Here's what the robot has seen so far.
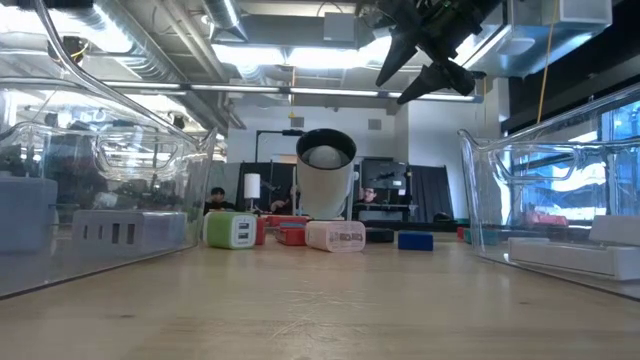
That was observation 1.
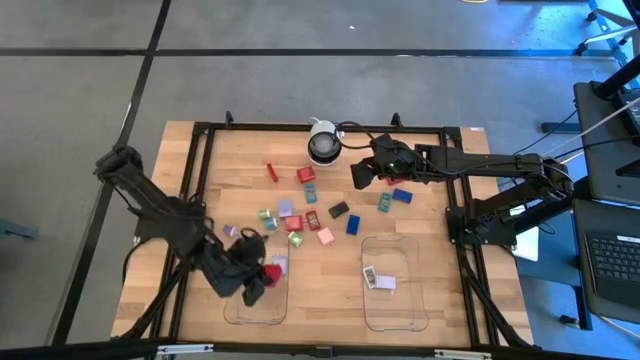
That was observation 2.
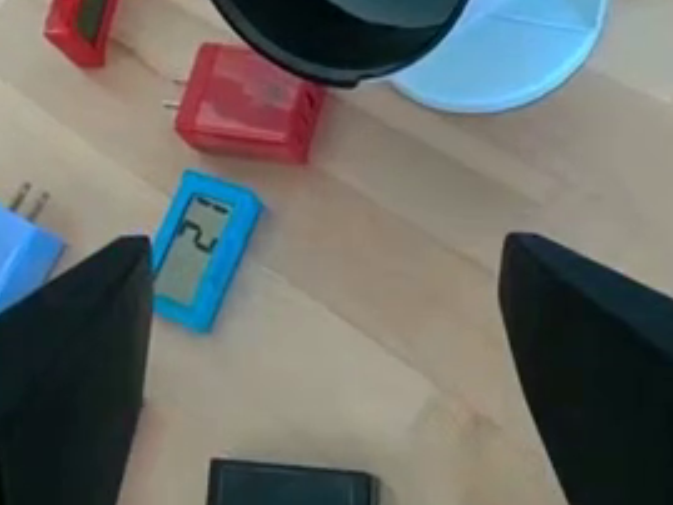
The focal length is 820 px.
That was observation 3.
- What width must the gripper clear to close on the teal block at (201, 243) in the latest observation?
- ~3.9 centimetres
